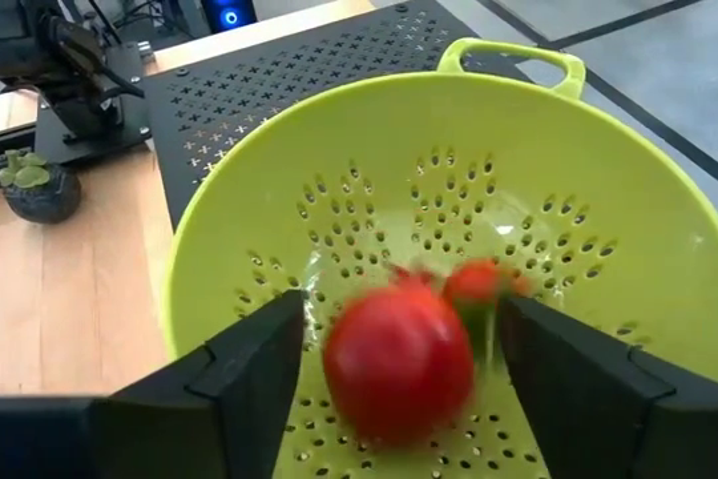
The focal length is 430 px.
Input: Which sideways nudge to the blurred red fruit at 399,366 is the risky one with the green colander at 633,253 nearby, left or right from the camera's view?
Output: right
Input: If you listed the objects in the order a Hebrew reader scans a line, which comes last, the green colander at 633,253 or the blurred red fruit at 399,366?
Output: the blurred red fruit
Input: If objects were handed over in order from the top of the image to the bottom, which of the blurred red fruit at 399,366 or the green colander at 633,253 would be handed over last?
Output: the blurred red fruit
